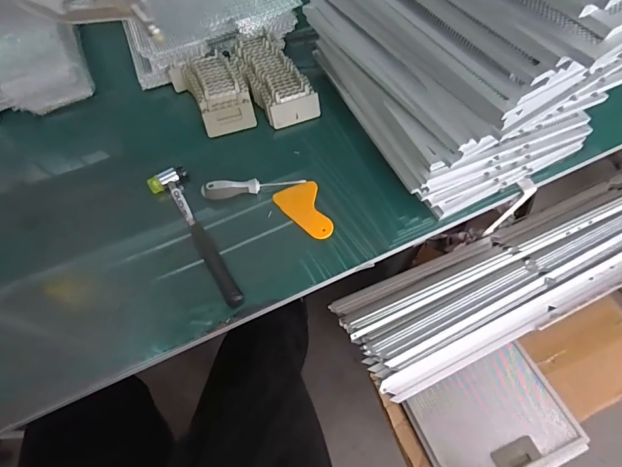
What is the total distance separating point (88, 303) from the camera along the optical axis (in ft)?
3.28

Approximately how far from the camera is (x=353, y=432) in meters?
1.11

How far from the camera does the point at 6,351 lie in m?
0.83

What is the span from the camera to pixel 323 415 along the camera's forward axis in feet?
3.65

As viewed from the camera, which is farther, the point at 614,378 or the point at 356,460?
the point at 356,460

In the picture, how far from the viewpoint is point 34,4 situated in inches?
9.75

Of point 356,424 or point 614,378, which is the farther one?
point 356,424

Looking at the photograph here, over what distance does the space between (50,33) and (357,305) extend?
0.65 metres

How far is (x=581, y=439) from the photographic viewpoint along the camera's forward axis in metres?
0.73

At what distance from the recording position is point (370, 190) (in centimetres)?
69.7

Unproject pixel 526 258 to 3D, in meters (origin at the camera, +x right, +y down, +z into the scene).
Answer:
(0.388, 0.044, 0.702)

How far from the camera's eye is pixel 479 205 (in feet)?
1.96

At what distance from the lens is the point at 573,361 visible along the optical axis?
2.780ft

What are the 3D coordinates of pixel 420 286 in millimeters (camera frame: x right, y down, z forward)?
(198, 95, 698)

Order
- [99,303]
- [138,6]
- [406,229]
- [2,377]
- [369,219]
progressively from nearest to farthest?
[138,6]
[406,229]
[369,219]
[2,377]
[99,303]

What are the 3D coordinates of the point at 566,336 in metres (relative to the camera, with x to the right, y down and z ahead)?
(0.577, 0.232, 0.883)

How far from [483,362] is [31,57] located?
97.7 centimetres

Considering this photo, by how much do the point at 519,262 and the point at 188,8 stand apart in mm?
750

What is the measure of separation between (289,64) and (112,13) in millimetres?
422

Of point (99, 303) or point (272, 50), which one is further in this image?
point (99, 303)

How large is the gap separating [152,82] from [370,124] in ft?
1.30

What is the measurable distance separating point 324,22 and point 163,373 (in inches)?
39.11

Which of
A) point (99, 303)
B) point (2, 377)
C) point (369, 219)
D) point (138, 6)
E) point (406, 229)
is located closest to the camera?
point (138, 6)
